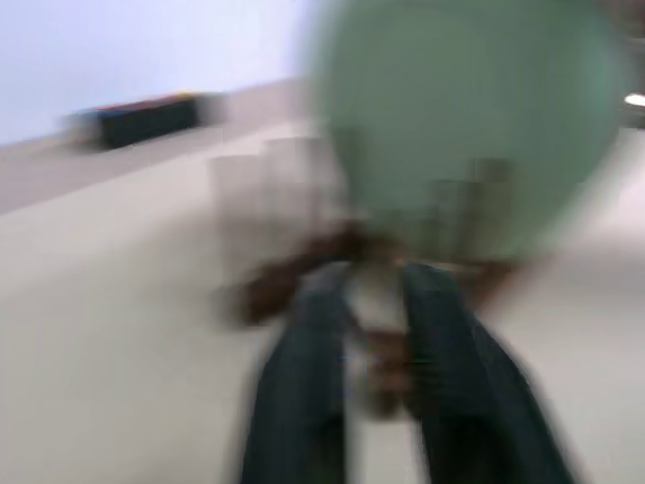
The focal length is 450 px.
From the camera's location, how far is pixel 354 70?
0.843 feet

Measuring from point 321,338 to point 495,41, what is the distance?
0.20 m

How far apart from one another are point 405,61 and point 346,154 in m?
0.07

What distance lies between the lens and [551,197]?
0.22m

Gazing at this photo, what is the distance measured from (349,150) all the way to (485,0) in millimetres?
108

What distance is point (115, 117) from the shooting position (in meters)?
0.52

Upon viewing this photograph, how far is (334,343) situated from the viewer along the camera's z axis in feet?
0.22

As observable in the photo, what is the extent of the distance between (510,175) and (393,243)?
0.274ft

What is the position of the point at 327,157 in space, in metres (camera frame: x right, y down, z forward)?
(0.003, -0.055, 0.286)

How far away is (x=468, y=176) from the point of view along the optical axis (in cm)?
23.7

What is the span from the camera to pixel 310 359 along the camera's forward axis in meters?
0.07

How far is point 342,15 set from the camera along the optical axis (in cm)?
24.9

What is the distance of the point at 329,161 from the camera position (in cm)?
28.7

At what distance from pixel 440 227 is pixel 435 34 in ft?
0.34

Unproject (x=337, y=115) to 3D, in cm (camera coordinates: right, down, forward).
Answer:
(0.9, -7.7, 27.1)

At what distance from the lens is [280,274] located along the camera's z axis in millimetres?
269

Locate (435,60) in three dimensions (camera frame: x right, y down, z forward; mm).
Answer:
(58, -95, 229)

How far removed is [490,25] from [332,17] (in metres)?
0.09
